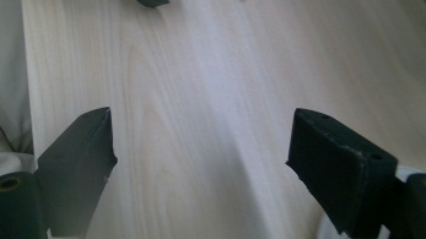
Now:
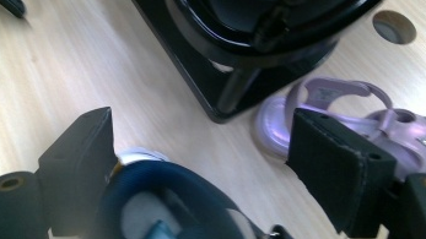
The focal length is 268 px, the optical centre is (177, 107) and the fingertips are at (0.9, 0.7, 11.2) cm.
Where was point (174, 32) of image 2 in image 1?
out of view
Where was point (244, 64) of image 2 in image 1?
out of view
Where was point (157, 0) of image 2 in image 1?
out of view
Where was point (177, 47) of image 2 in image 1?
out of view
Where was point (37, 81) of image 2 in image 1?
[245, 29]
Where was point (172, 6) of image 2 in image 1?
out of view
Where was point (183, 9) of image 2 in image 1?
out of view
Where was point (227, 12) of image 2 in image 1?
out of view
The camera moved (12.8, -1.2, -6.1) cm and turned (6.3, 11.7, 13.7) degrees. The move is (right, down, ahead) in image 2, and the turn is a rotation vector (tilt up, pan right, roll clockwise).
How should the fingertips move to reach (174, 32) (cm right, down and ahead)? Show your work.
Match in image 1: out of view, so can't triangulate
Depth ≈ 26.2 cm
Right of the camera = (x - centre x) * depth / focal length = (174 - 177) * 26.2 / 268 = -0.3 cm
Down from the camera = (y - centre y) * depth / focal length = (32 - 107) * 26.2 / 268 = -7.3 cm
From the fingertips = (right, down, depth) - fingertips = (-0.3, -7.3, 26.2) - (0.9, 0.7, 11.2) = (-1.2, -8.0, 15.0) cm
Between the fingers? no
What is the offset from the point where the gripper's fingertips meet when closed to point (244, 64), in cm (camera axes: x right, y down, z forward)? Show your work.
Match in image 1: out of view, so can't triangulate
Depth ≈ 15.6 cm
Right of the camera = (x - centre x) * depth / focal length = (244 - 177) * 15.6 / 268 = 3.9 cm
Down from the camera = (y - centre y) * depth / focal length = (64 - 107) * 15.6 / 268 = -2.5 cm
From the fingertips = (right, down, depth) - fingertips = (3.9, -2.5, 15.6) - (0.9, 0.7, 11.2) = (3.0, -3.2, 4.4) cm
Between the fingers? no
